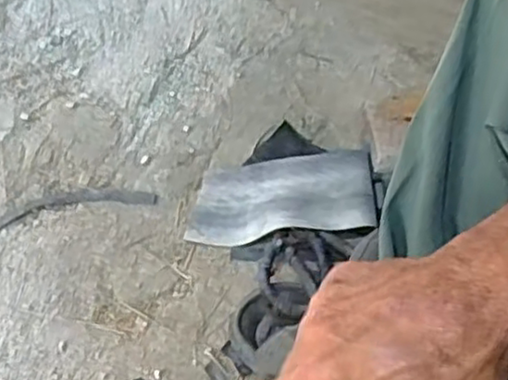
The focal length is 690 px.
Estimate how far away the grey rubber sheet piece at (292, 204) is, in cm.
75.2
